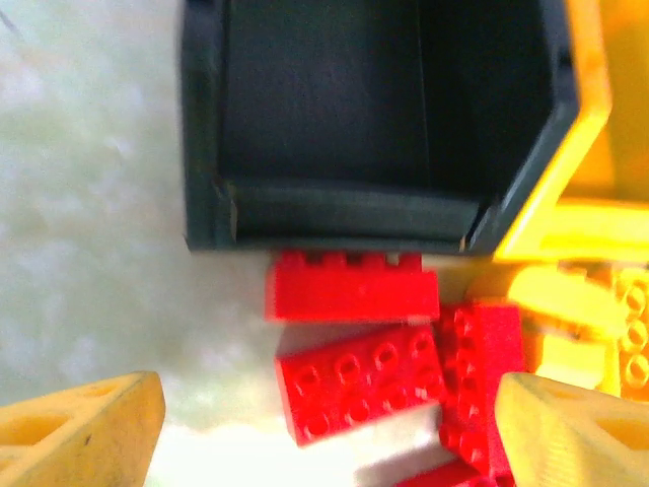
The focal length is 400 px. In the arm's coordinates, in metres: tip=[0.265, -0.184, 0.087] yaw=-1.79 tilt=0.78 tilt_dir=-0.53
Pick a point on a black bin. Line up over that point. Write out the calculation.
Black bin: pixel (350, 124)
Spot straight below the gripper: (282, 354)
Error right in the picture ≈ 0.029 m
Error up in the picture ≈ 0.105 m
Picture right, in the arm's axes = (cos(yaw), sin(yaw)) = (cos(-1.79), sin(-1.79)) = (-0.217, -0.976)
Picture up, in the arm's axes = (-sin(yaw), cos(yaw)) = (0.976, -0.217)
Move = error right × picture right + error up × picture up = 0.029 × (-0.217, -0.976) + 0.105 × (0.976, -0.217) = (0.096, -0.051) m
Goal = tip + move = (0.265, -0.184) + (0.096, -0.051) = (0.361, -0.235) m
Length of the move = √(0.096² + (-0.051)²) = 0.109 m
Lined up to begin with (within 0.02 m)? 0.109 ≥ 0.02, so no
